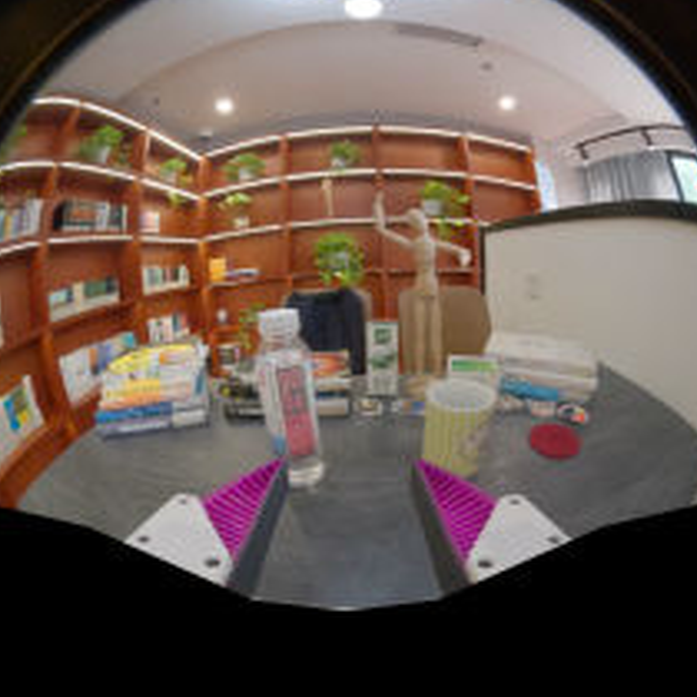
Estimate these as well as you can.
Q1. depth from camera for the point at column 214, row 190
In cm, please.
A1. Looks like 213.7 cm.

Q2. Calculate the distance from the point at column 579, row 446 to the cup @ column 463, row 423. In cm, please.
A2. Around 21.8 cm, point to point.

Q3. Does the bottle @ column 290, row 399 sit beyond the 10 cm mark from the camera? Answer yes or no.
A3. yes

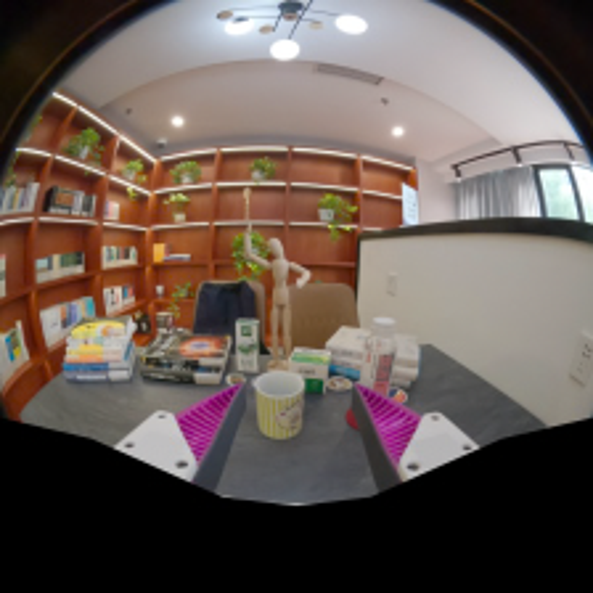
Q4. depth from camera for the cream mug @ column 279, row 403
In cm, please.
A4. Looks like 30.9 cm.

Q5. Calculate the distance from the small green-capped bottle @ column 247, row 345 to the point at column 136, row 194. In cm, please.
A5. Around 264.7 cm, point to point.

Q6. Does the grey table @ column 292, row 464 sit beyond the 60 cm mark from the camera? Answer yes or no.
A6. no

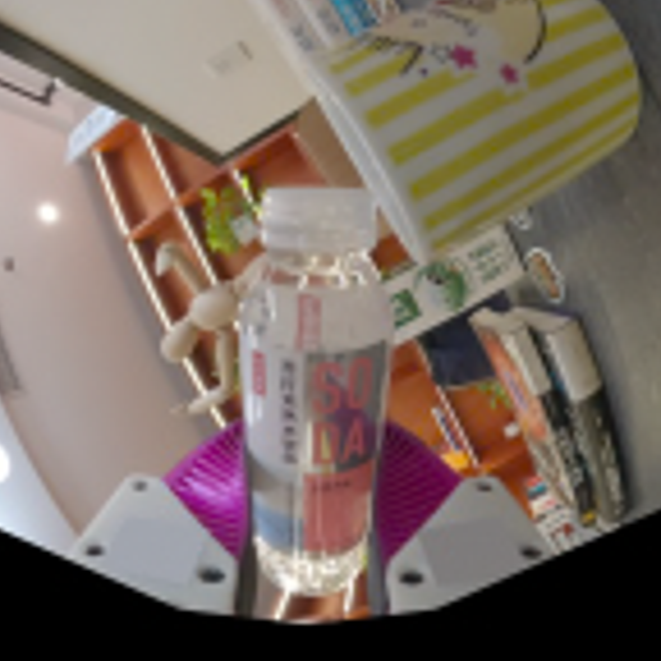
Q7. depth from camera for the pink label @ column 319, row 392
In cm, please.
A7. Looks like 9.4 cm.

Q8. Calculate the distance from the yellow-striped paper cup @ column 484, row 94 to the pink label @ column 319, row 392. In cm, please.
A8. Around 8.2 cm, point to point.

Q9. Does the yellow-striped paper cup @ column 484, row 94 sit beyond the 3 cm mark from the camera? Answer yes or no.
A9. yes

